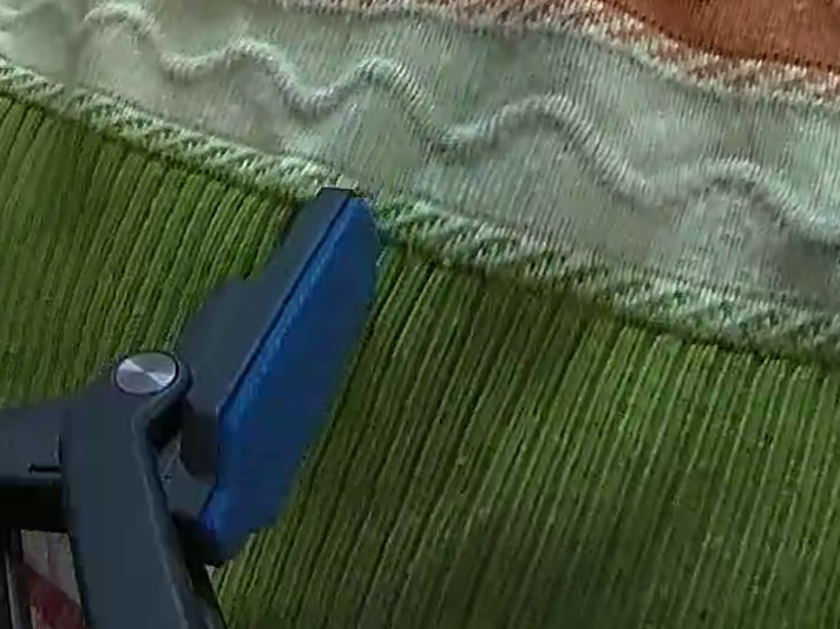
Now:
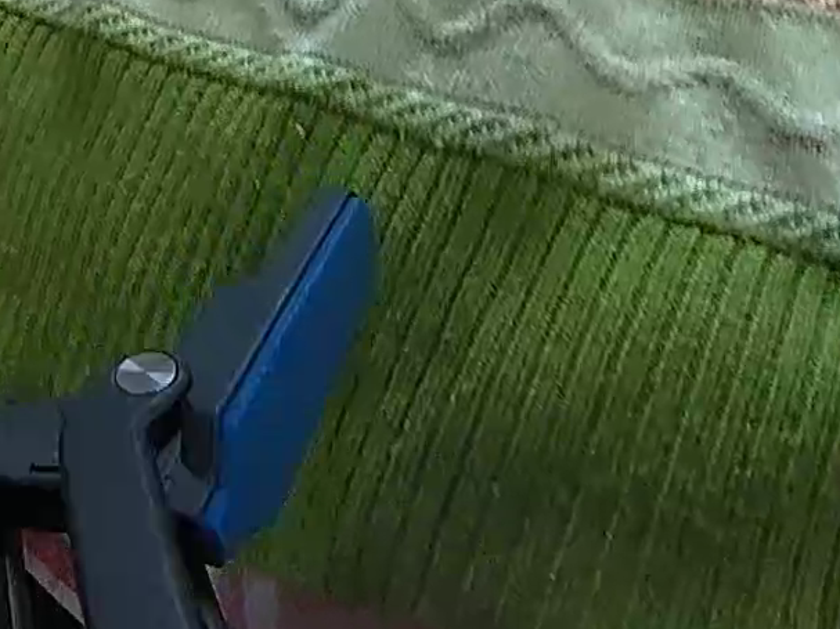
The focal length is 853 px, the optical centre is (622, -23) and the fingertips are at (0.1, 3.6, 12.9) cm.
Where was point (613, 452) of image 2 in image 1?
[633, 575]
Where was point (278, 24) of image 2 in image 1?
[277, 120]
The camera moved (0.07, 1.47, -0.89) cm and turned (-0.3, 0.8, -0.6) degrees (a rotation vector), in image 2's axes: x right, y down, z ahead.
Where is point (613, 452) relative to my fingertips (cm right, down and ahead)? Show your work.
Match in image 1: (633, 575)
Lens distortion: too large to triangulate
Estimated depth ≈ 9.9 cm
Right of the camera ≈ -0.1 cm
Down from the camera ≈ 6.2 cm
From the fingertips = (right, down, depth) - fingertips = (-0.1, 6.2, 9.9) - (0.1, 3.6, 12.9) = (-0.2, 2.6, -3.0) cm
If I closed now, would that point be between the fingertips? maybe
